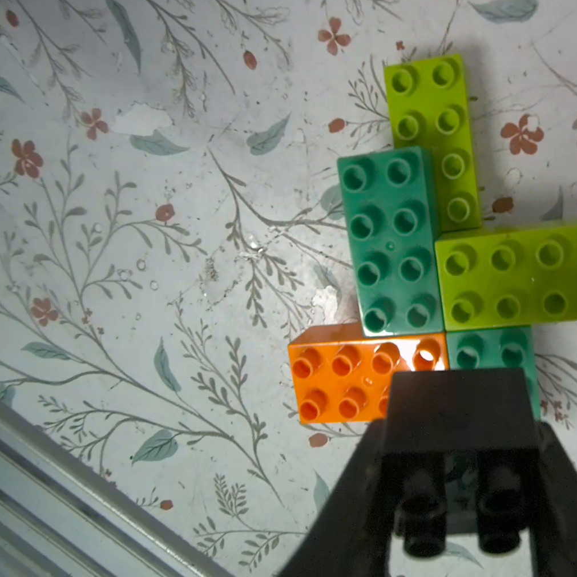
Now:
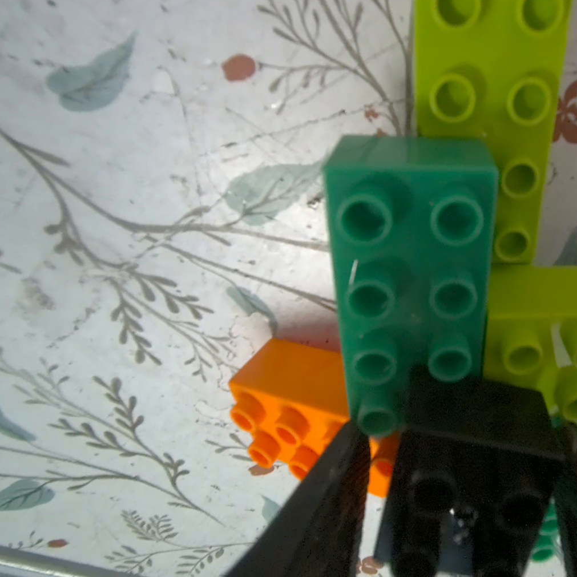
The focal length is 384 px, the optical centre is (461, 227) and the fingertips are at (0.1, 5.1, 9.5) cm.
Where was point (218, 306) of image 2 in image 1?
[307, 280]
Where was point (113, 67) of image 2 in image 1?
[277, 130]
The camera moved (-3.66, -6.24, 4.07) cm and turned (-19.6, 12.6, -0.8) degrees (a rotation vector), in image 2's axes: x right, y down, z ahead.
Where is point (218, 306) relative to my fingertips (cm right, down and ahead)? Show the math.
Match in image 1: (307, 280)
Lens distortion: small
With the camera's turn undone = (307, 280) rotated by (19.6, -12.6, 0.8) degrees = (194, 142)
Shift in y = 142 − 306 = -164 px
Pixels from centre = 142 − 227 = -85 px
Depth = (focal length × move down − pixels from centre × move ahead) / shift = (384 × (-6.24) − (-85) × 4.07) / (-164) = (-2396.16 − (-345.95)) / (-164) = -2050.21 / (-164) = 12.5 cm
Right of the camera ≈ -7.9 cm
Down from the camera ≈ 2.4 cm
Offset = (right, down, depth) − fingertips = (-7.9, 2.4, 12.5) − (0.1, 5.1, 9.5) = (-8.0, -2.7, 3.0) cm
Would the fingertips close on that exact spot? no
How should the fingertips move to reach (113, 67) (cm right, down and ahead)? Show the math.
Match in image 1: (277, 130)
Lens distortion: small
With the camera's turn undone = (277, 130) rotated by (19.6, -12.6, 0.8) degrees = (111, -68)
Shift in y = -68 − 67 = -135 px
Pixels from centre = -68 − 227 = -295 px
Depth = (focal length × move down − pixels from centre × move ahead) / shift = (384 × (-6.24) − (-295) × 4.07) / (-135) = (-2396.16 − (-1200.65)) / (-135) = -1195.51 / (-135) = 8.9 cm
Right of the camera ≈ -8.1 cm
Down from the camera ≈ -3.5 cm
Offset = (right, down, depth) − fingertips = (-8.1, -3.5, 8.9) − (0.1, 5.1, 9.5) = (-8.2, -8.6, -0.6) cm
Would the fingertips close on that exact spot? no
